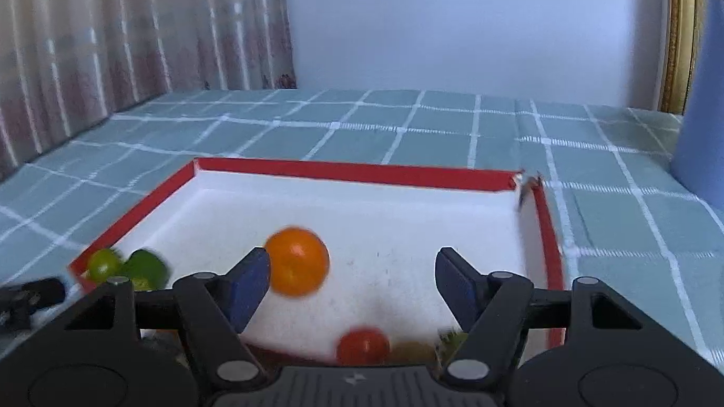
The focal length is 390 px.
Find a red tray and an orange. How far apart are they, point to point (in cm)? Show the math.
Red tray: pixel (358, 173), depth ≈ 34.3 cm
Orange: pixel (297, 269), depth ≈ 23.1 cm
Offset across the image ≈ 6.7 cm
Depth offset = 34.3 - 23.1 = 11.2 cm
Straight-line distance = sqrt(offset across the image^2 + depth offset^2) = sqrt(6.7^2 + 11.2^2) = 13.1 cm
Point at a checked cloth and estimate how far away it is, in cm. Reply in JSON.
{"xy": [410, 127], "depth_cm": 50.0}
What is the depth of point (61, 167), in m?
0.465
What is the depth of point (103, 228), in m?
0.325
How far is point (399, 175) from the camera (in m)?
0.333
